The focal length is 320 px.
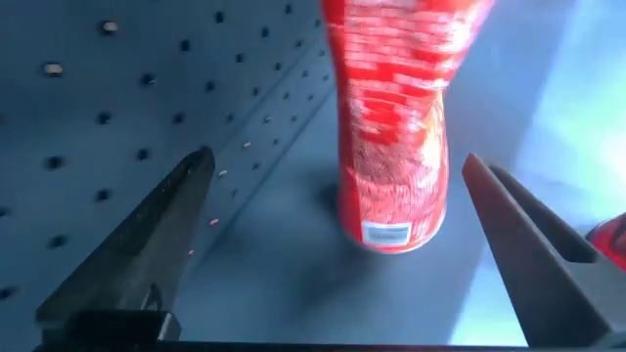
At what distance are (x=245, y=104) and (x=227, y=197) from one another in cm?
6.4

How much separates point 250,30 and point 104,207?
12.0cm

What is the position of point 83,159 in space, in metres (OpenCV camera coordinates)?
(-0.095, -0.008, 0.133)

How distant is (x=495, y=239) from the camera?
105 mm

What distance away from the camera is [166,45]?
145mm

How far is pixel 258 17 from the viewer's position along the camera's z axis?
182 mm

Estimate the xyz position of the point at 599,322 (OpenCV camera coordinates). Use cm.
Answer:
(5.9, 2.9, 6.6)

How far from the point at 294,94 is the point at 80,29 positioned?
0.476ft

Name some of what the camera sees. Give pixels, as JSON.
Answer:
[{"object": "can", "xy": [392, 147]}]

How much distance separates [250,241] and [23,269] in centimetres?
12.4

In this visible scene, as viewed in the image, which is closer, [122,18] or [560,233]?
[560,233]

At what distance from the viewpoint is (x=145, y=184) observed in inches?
6.39

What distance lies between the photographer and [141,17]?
13.1cm

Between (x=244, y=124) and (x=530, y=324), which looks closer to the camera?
(x=530, y=324)

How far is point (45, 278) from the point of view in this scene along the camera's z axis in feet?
0.45

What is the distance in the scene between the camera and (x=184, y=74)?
6.22 inches

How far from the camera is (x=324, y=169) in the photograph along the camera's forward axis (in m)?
0.25
